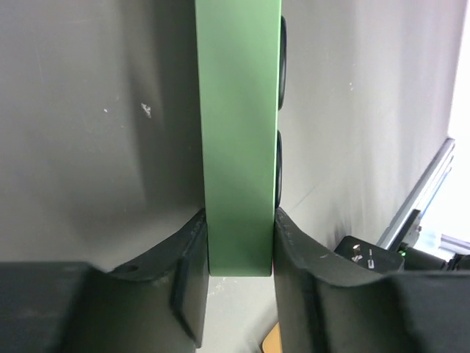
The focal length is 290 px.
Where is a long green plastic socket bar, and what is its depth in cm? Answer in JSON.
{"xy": [239, 31], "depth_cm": 9.7}
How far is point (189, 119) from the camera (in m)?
0.138
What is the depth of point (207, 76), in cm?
10.1
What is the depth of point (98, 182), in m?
0.115
